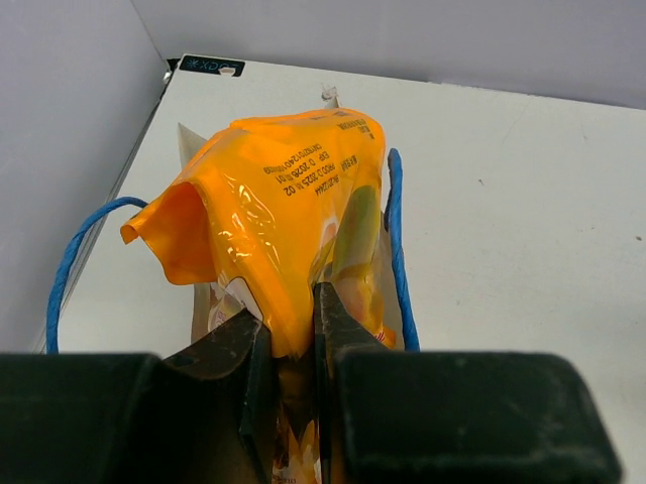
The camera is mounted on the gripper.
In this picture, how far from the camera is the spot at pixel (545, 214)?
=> 0.523 m.
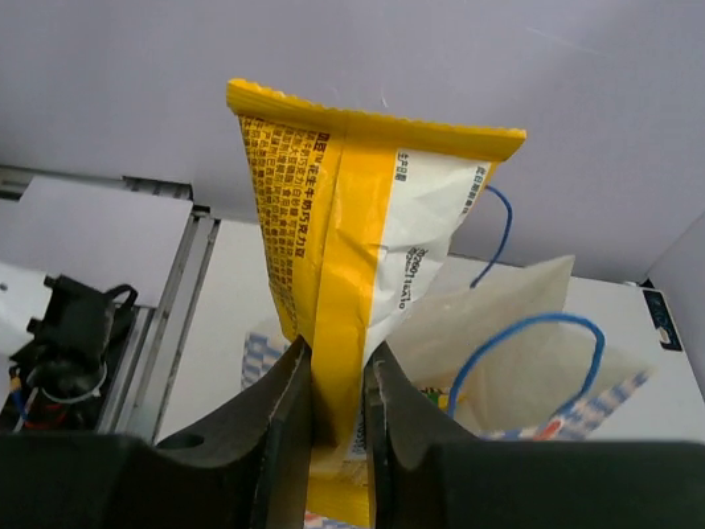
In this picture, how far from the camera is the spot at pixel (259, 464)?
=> 0.065 m.
